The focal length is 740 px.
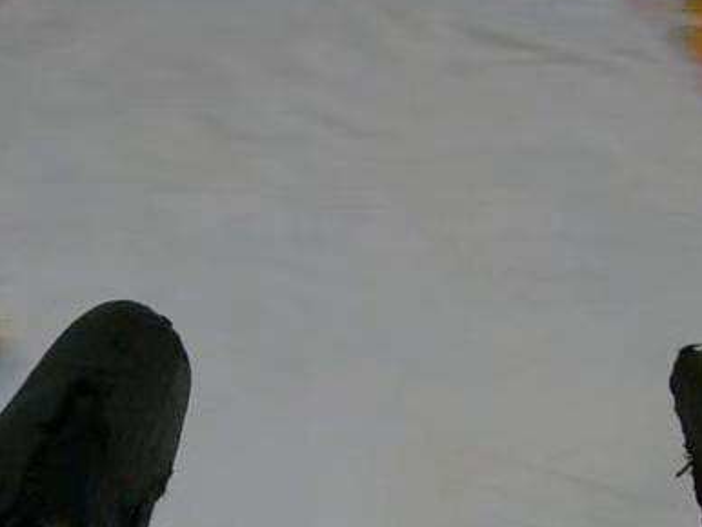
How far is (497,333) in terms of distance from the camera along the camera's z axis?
13.24 inches

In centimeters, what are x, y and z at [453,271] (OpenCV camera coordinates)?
(5.3, 0.5, 37.8)

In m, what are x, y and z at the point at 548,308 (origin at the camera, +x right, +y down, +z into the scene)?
(0.094, 0.022, 0.346)

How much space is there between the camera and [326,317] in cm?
36.1

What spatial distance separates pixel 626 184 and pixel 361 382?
21.1 centimetres

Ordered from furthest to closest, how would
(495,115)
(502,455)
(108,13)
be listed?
(108,13) → (495,115) → (502,455)

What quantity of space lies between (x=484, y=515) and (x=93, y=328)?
0.204 m

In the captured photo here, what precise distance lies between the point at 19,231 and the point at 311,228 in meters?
0.182

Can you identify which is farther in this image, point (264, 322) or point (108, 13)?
point (108, 13)

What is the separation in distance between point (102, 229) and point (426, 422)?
251mm

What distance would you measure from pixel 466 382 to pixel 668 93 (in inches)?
12.19

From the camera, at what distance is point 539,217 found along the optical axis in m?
0.410

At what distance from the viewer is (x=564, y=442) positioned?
281 mm

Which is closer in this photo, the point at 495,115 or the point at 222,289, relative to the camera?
the point at 222,289

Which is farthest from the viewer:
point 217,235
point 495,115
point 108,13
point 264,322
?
point 108,13

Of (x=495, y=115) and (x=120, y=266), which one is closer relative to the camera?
(x=120, y=266)

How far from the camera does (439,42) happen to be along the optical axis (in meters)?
0.647

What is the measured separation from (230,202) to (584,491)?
0.930 feet

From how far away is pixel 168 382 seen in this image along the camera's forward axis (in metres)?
0.093

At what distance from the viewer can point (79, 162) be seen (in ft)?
1.728

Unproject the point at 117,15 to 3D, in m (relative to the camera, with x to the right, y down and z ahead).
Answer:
(-0.254, -0.270, 0.823)

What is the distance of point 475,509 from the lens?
26.1cm

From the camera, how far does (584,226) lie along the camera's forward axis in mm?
396
